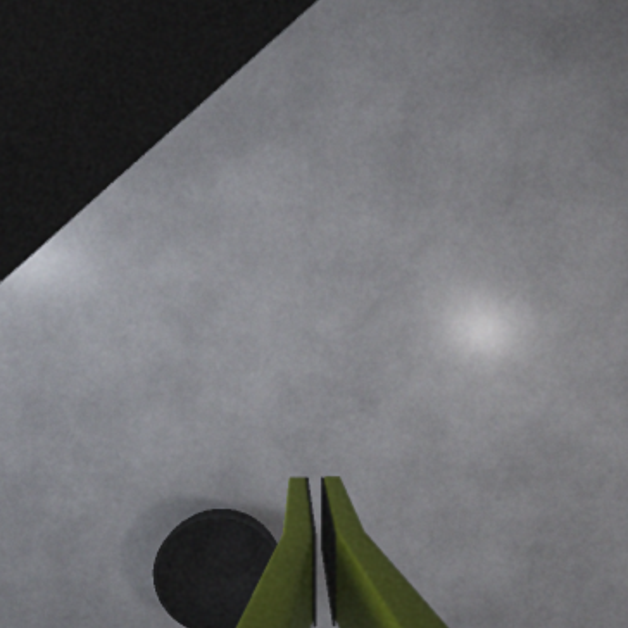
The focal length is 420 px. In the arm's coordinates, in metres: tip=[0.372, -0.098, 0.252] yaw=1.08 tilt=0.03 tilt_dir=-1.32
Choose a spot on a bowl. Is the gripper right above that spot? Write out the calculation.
Bowl: pixel (211, 570)
Going straight down, the gripper lands at: (300, 363)
Offset right in the picture ≈ -0.077 m
Offset up in the picture ≈ -0.179 m
Picture right, in the arm's axes = (cos(yaw), sin(yaw)) = (cos(1.08), sin(1.08)) = (0.471, 0.882)
Picture up, in the arm's axes = (-sin(yaw), cos(yaw)) = (-0.882, 0.471)
Move = offset right × picture right + offset up × picture up = -0.077 × (0.471, 0.882) + (-0.179) × (-0.882, 0.471) = (0.122, -0.152) m
Goal = tip + move = (0.372, -0.098) + (0.122, -0.152) = (0.494, -0.250) m
Distance to move = √(0.122² + (-0.152)²) = 0.195 m
Lined up (within 0.02 m)? 0.195 ≥ 0.02, so no
